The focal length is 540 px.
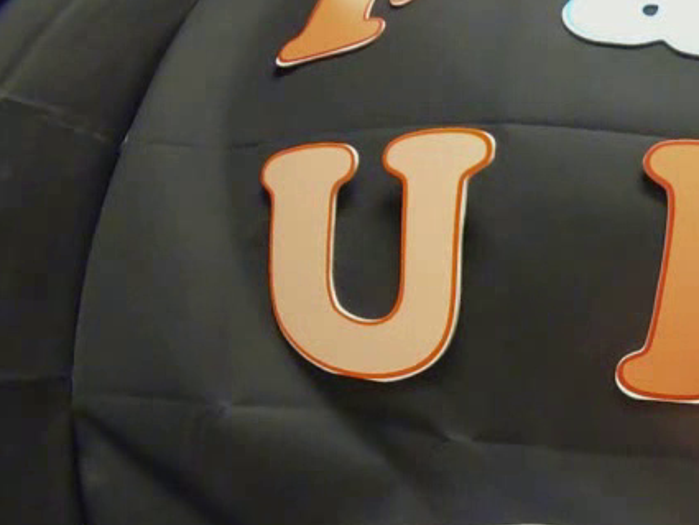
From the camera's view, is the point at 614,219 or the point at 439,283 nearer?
the point at 614,219

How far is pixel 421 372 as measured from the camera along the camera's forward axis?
0.601 m

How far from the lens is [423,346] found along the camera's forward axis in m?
0.593

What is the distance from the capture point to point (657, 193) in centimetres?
49.7

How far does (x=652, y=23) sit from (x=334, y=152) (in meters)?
0.425

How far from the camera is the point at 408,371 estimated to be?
60.2 centimetres

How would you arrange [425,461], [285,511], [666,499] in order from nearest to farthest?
1. [666,499]
2. [425,461]
3. [285,511]

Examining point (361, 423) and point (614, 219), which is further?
point (361, 423)

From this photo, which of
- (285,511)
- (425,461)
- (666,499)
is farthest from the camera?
(285,511)

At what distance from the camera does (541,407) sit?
531mm

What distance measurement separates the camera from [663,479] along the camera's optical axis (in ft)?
1.501

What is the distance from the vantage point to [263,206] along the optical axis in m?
0.727

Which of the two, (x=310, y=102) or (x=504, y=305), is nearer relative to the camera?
(x=504, y=305)

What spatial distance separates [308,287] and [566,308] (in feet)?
1.061

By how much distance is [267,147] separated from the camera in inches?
29.05

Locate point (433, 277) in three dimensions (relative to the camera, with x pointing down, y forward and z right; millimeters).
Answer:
(20, 592, 95)

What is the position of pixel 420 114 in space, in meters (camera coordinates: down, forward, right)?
(-0.206, 0.640, 0.068)

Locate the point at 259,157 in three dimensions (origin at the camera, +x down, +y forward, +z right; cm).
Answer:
(-16.9, 74.1, -14.2)

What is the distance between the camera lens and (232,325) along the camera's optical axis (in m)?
0.729

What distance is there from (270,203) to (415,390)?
0.346 meters

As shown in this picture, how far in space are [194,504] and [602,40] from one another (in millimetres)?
913

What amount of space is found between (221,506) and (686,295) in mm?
732

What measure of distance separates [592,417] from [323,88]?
60.5 cm
